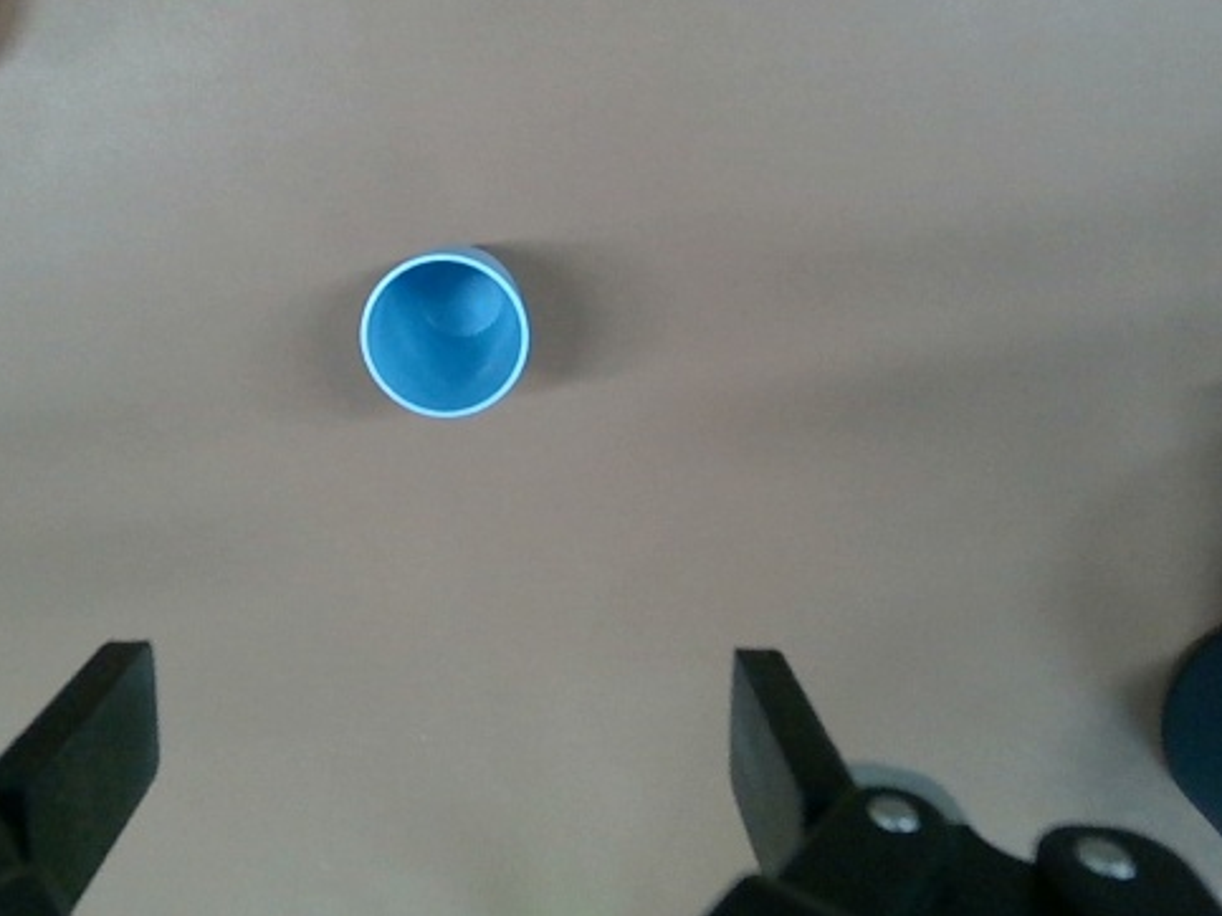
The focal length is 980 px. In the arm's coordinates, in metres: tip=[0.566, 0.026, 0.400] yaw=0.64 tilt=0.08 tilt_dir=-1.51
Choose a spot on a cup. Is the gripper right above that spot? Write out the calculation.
Cup: pixel (446, 317)
Where the gripper would land: (517, 316)
Offset right in the picture ≈ -0.044 m
Offset up in the picture ≈ -0.015 m
Picture right, in the arm's axes = (cos(yaw), sin(yaw)) = (cos(0.64), sin(0.64)) = (0.802, 0.597)
Picture up, in the arm's axes = (-sin(yaw), cos(yaw)) = (-0.597, 0.802)
Move = offset right × picture right + offset up × picture up = -0.044 × (0.802, 0.597) + (-0.015) × (-0.597, 0.802) = (-0.026, -0.038) m
Target = tip + move = (0.566, 0.026) + (-0.026, -0.038) = (0.540, -0.012) m
Distance to move = √((-0.026)² + (-0.038)²) = 0.046 m
Lined up (within 0.02 m)? 0.046 ≥ 0.02, so no
